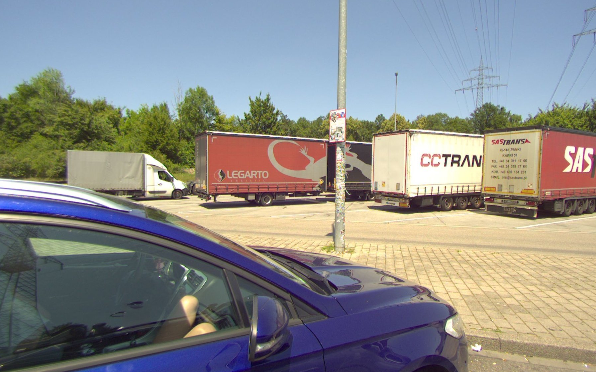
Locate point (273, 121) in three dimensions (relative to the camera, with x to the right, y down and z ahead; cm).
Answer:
(-340, -867, 4574)

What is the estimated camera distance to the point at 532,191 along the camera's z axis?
47.4 ft

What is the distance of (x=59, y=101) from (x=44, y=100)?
4.31 meters

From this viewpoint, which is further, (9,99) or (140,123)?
(9,99)

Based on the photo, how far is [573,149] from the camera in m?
16.0

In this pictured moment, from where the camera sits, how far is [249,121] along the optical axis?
4335cm

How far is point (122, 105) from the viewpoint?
151 feet

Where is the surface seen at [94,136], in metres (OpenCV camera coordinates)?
(-23.32, -5.46, 37.48)

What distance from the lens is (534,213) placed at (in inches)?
620

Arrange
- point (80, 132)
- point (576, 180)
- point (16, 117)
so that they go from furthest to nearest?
point (16, 117) → point (80, 132) → point (576, 180)

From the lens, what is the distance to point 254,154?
61.2ft

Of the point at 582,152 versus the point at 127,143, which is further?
the point at 127,143

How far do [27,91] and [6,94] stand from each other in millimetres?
2341

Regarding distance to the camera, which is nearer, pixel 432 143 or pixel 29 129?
pixel 432 143

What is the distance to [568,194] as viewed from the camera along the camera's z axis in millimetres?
15861

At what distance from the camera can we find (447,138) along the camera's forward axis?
56.6ft

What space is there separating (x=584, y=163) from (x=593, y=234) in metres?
8.73

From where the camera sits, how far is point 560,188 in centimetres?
1547

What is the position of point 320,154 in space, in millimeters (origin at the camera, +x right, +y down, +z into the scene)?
(1433, -1963, 21000)

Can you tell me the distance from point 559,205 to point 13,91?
68221 mm

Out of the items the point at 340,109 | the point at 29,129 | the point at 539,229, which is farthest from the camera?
the point at 29,129

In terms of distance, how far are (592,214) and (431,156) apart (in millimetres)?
7810

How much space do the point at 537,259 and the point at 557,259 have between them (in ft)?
1.49
